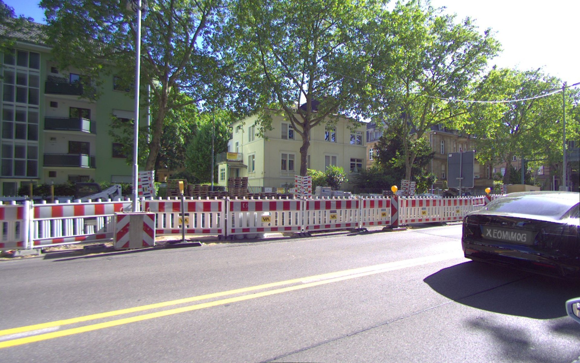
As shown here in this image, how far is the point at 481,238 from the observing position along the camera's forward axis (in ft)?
15.5

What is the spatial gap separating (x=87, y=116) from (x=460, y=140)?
56347mm

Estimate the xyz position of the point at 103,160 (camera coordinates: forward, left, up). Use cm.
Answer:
(2533, 1608, 186)

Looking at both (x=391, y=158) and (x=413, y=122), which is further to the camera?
(x=413, y=122)

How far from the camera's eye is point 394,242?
7736 millimetres

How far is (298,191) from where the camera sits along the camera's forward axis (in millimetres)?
24566

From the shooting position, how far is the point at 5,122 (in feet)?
76.9

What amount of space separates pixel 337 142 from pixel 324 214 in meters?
18.2

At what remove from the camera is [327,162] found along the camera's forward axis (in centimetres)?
3620

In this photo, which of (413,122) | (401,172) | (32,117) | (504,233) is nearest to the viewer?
(504,233)

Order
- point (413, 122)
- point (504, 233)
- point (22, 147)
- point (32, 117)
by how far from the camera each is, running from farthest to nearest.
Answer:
point (413, 122)
point (22, 147)
point (32, 117)
point (504, 233)

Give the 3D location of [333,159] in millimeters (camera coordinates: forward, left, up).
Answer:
(36728, -5106, 2902)

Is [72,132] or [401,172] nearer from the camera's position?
[72,132]

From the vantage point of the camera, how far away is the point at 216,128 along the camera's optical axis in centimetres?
5227

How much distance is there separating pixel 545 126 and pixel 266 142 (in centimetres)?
4004

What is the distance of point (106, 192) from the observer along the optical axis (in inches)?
641

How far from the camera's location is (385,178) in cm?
3467

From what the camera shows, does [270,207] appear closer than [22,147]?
Yes

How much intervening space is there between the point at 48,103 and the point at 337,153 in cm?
2853

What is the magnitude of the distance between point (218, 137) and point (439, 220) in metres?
44.6

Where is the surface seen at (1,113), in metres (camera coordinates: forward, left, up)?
(22.62, 22.07, 5.12)

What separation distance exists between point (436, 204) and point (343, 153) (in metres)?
25.7

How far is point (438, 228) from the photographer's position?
10.1m
